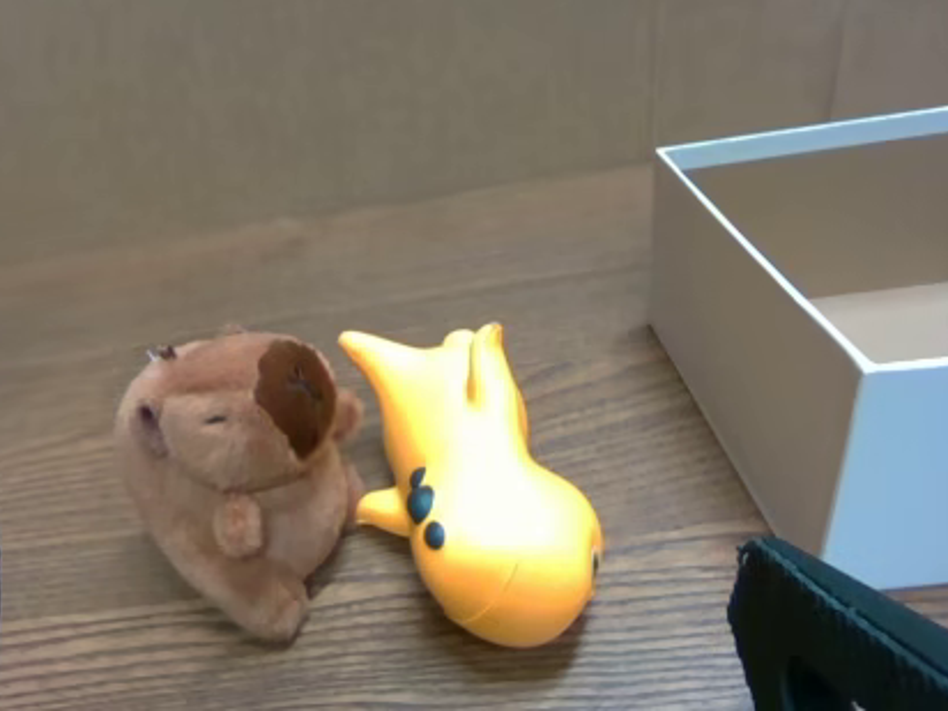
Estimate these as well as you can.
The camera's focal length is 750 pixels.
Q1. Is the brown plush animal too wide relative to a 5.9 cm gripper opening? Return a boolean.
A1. True

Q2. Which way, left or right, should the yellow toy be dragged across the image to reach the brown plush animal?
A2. Left.

